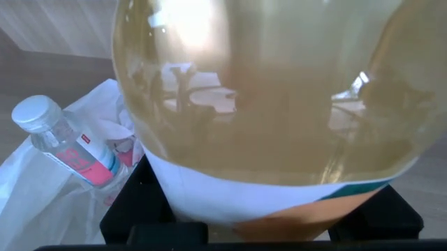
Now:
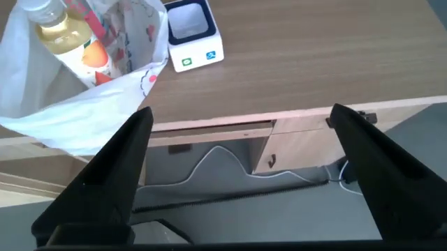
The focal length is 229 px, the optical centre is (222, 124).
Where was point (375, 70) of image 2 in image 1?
out of view
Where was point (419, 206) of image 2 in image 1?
on the gripper
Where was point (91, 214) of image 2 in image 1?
on the gripper
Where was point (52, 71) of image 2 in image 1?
[30, 218]
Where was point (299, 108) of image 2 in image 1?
out of view
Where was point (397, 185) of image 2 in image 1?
on the gripper
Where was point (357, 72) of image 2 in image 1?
out of view
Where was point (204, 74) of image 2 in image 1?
out of view
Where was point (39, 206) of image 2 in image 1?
out of view
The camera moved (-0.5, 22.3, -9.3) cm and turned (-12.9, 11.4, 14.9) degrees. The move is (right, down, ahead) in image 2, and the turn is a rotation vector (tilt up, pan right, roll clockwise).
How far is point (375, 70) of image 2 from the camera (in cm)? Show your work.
In image 1: out of view, so can't triangulate
Estimated depth ~ 40.1 cm
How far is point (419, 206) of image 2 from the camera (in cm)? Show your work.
In image 1: it moves with the camera, so can't triangulate
Estimated depth ~ 6.7 cm
